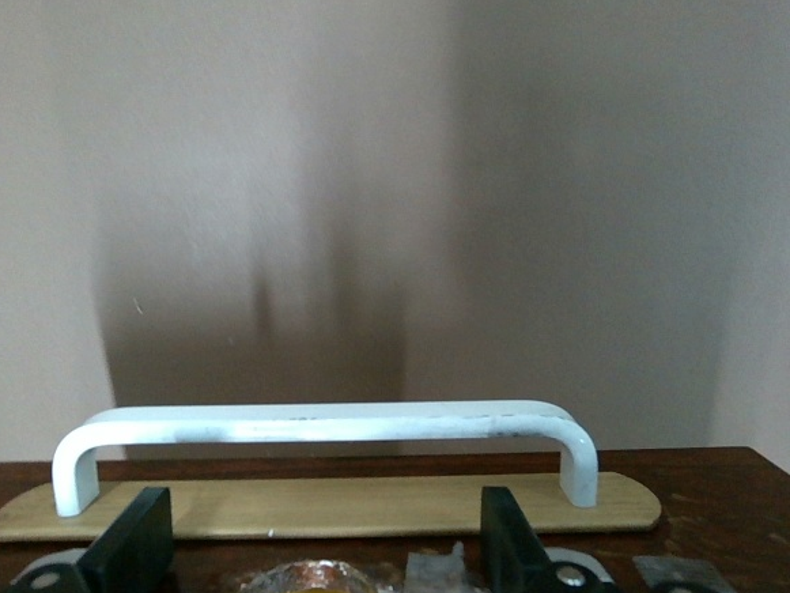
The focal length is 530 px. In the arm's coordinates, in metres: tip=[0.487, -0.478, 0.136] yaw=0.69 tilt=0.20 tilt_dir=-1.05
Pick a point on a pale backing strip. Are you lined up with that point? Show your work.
Pale backing strip: at (328, 507)
Where the gripper would land: (326, 501)
Gap right in the picture ~ 0.001 m
Gap up in the picture ~ -0.006 m
Picture right, in the arm's axes = (cos(yaw), sin(yaw)) = (cos(0.69), sin(0.69)) = (0.771, 0.637)
Picture up, in the arm's axes = (-sin(yaw), cos(yaw)) = (-0.637, 0.771)
Move = gap right * picture right + gap up * picture up = 0.001 * (0.771, 0.637) + (-0.006) * (-0.637, 0.771) = (0.005, -0.004) m
Target = tip + move = (0.487, -0.478) + (0.005, -0.004) = (0.492, -0.482) m
Length of the move = sqrt(0.005**2 + (-0.004)**2) = 0.006 m
Lined up (within 0.02 m)? 0.006 < 0.02, so yes
